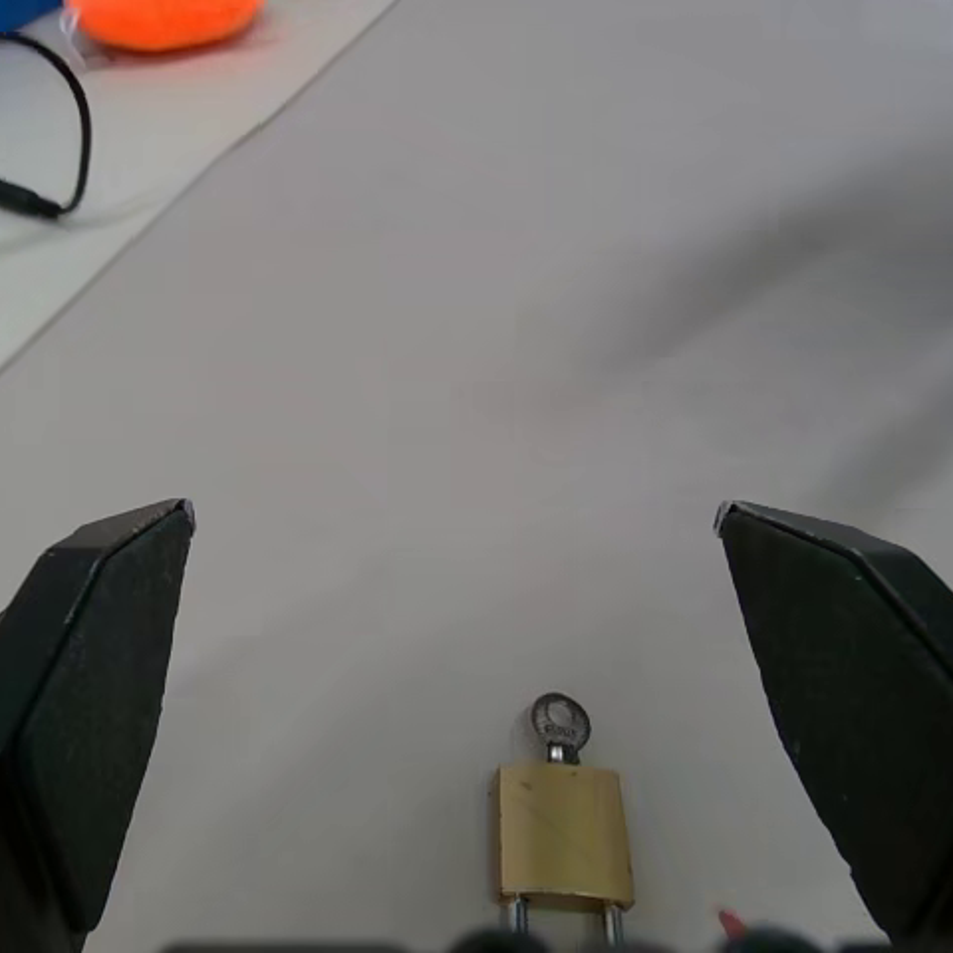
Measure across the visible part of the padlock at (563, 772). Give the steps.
True size: about 3.9 cm
Edges: (563, 695), (563, 908)
Apparent size = 908 - 695 = 213 px
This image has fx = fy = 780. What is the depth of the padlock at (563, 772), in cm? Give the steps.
Depth = focal length * true size / apparent size = 780 * 3.9 / 213 = 14.3 cm
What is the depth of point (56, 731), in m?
0.06
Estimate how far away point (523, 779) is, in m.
0.14
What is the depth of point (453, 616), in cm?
17.1
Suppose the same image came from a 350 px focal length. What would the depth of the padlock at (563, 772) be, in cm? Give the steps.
Depth = focal length * true size / apparent size = 350 * 3.9 / 213 = 6.4 cm
